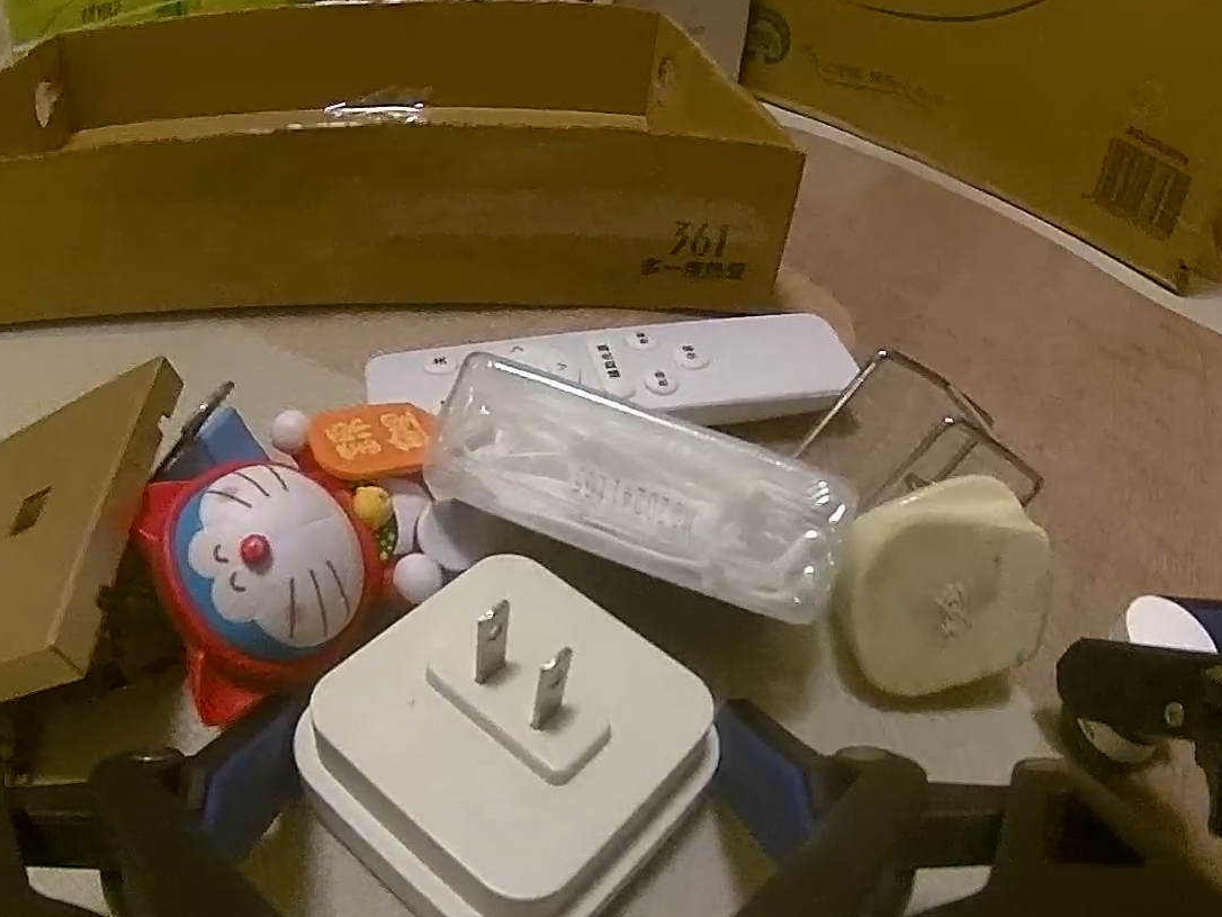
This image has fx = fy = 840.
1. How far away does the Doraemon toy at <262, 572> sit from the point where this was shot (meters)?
Estimated at 0.147 meters.
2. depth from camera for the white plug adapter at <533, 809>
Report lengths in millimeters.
Roughly 125 millimeters from the viewpoint.
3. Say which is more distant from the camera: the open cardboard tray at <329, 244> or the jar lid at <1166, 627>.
I'd go with the open cardboard tray.
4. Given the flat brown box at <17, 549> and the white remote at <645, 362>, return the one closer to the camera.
The flat brown box, it seems.
